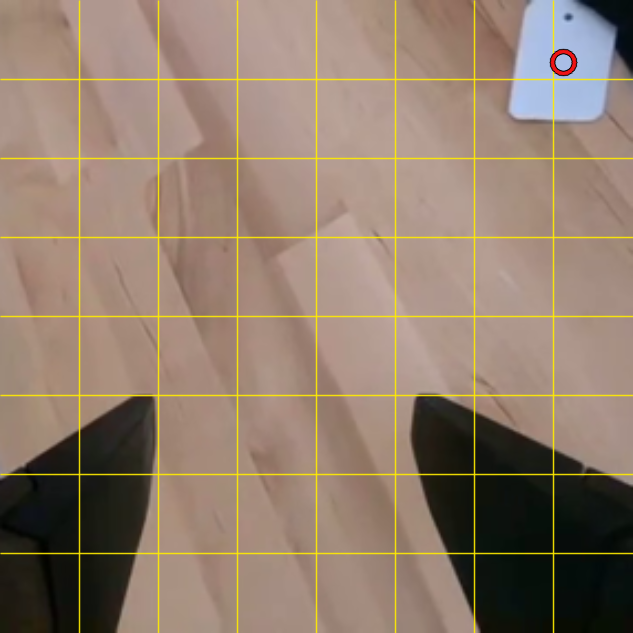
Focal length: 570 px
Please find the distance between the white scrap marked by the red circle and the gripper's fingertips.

21.9 centimeters

